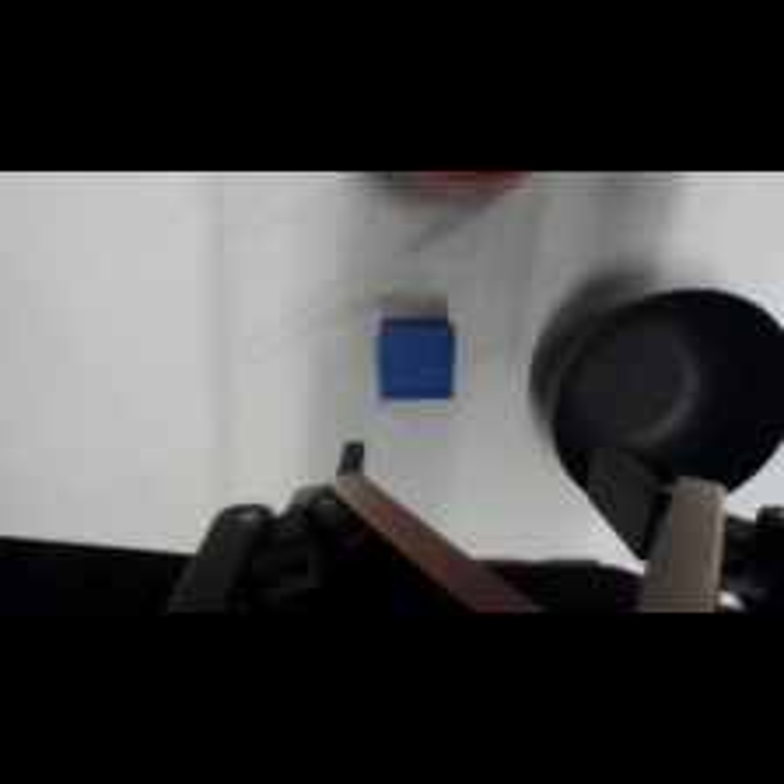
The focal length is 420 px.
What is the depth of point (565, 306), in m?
0.352
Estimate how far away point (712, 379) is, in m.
0.354
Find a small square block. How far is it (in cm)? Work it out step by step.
Pixel: (418, 358)
Edge pixels: (416, 320), (416, 397)
Size in the image = 397 - 320 = 77 px
Actual size ≈ 5.9 cm
Distance = focal length × actual size / size in the image = 420 × 5.9 / 77 = 32.2 cm
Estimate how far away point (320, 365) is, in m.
0.371
